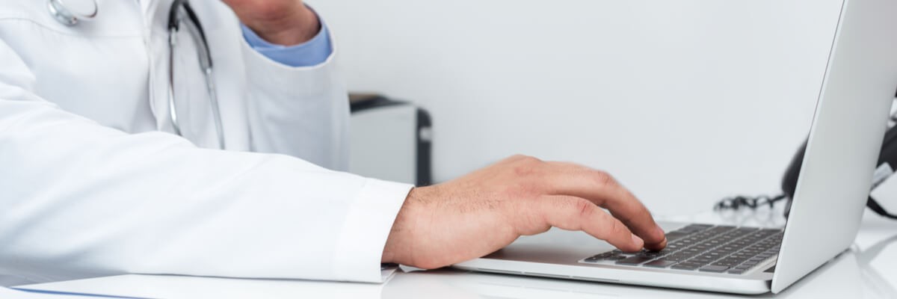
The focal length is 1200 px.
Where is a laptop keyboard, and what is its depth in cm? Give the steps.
Pixel: (704, 250)
Edge pixels: (580, 260), (780, 244)
Span in pixels = √((780 - 580)² + (260 - 244)²) = 201 px
True span ≈ 15.0 cm
Distance from the camera = focal length × true span / span in pixels = 1200 × 15.0 / 201 = 89.6 cm
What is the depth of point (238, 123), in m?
1.338
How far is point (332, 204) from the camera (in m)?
0.840
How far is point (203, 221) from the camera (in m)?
0.835
